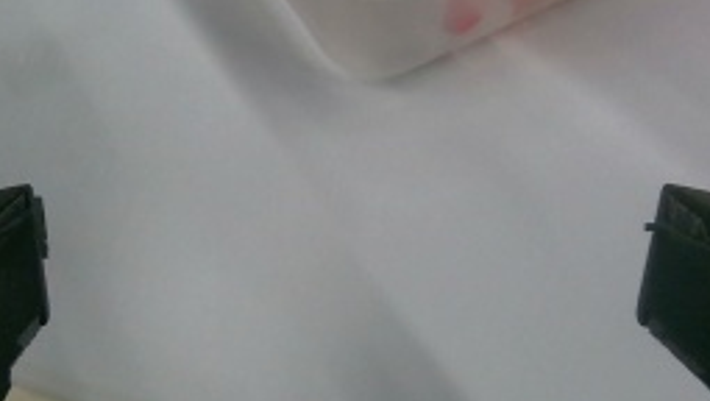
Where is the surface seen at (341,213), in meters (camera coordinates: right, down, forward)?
(-0.005, 0.004, 0.188)

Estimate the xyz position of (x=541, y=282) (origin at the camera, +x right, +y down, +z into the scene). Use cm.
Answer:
(5.2, 2.3, 17.9)

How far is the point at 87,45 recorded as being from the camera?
0.22m

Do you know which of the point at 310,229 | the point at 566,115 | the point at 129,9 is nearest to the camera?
the point at 310,229

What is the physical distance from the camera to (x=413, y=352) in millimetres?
169

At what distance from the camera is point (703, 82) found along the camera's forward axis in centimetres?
21.5

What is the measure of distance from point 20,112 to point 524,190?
0.17 m

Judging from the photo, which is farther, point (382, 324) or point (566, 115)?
point (566, 115)

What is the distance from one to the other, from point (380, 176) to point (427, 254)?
3.0cm

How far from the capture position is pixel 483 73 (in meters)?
0.21

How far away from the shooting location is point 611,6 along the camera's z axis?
0.23 m

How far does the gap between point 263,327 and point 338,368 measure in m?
0.02

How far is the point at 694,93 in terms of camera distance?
213 mm

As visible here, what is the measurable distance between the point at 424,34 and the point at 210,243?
0.09m

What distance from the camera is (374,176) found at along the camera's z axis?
0.19 metres

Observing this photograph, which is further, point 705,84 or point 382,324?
point 705,84

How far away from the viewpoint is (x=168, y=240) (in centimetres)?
18.2

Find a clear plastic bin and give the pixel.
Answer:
(424, 4)
